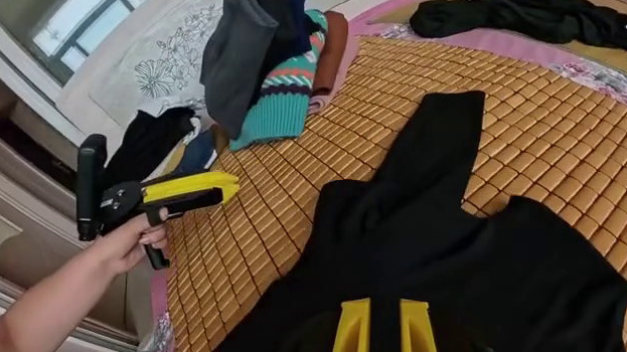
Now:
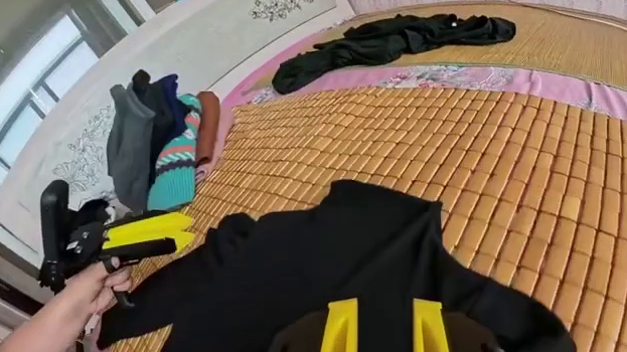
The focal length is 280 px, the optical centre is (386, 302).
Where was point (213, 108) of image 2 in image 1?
[341, 32]
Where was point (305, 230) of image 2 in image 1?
[461, 239]
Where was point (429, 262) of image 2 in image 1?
[601, 346]
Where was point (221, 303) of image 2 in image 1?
[332, 292]
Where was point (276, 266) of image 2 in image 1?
[416, 273]
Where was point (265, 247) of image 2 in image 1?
[403, 241]
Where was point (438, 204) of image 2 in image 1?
[626, 276]
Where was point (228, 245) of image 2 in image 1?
[352, 219]
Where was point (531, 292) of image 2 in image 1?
out of view
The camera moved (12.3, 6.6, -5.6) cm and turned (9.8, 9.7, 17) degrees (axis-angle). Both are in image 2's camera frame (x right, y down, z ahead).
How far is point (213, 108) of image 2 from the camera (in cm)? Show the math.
Match in image 1: (341, 32)
Lens distortion: too large to triangulate
Depth: about 56.4 cm
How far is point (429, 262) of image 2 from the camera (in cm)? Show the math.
Match in image 1: (601, 346)
Lens distortion: too large to triangulate
Depth: about 29.2 cm
